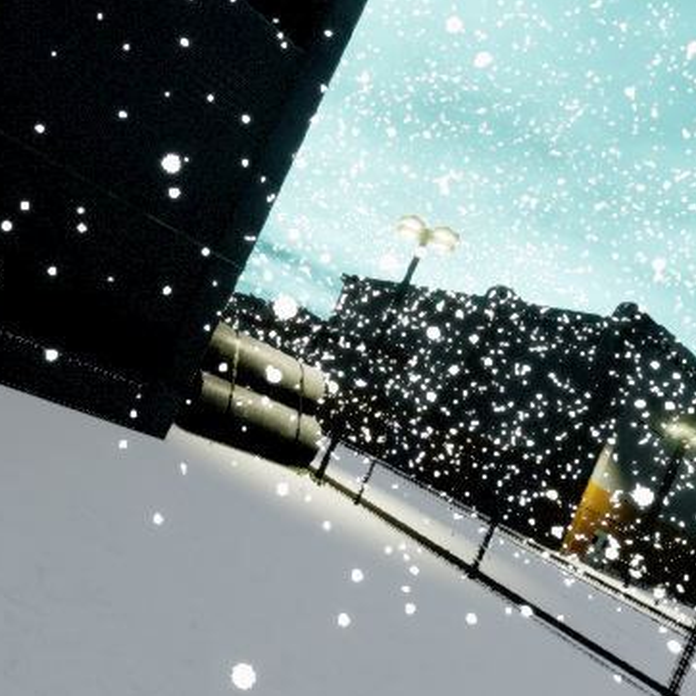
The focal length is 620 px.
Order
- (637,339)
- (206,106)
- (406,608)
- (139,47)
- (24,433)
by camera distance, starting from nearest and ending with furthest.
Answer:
(24,433), (406,608), (139,47), (206,106), (637,339)

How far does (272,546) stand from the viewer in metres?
10.9

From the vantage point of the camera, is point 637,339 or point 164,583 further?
point 637,339

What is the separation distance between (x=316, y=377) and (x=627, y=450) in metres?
29.3

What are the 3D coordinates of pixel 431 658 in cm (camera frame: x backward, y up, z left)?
(-933, -450, -113)

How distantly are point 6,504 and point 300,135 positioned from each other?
12779mm

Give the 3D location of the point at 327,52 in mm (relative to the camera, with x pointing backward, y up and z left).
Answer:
(-16705, 8034, 644)

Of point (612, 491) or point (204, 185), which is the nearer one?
point (204, 185)

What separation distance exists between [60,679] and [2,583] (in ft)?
4.35

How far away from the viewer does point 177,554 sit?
817 centimetres

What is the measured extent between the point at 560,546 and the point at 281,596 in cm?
3659

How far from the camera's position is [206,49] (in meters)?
14.7

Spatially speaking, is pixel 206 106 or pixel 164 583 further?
pixel 206 106

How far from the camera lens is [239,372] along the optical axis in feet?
69.3

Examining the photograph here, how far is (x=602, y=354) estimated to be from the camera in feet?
140

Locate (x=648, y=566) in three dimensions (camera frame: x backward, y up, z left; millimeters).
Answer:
(-50382, -16187, -21763)

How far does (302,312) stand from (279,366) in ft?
153

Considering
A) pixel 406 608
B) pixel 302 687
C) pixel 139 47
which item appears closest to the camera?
pixel 302 687

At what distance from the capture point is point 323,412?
61.3 metres

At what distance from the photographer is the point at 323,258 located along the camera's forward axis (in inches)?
381

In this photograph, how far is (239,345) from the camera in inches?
830

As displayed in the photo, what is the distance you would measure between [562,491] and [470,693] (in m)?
36.7

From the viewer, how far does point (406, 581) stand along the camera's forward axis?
13.5 m
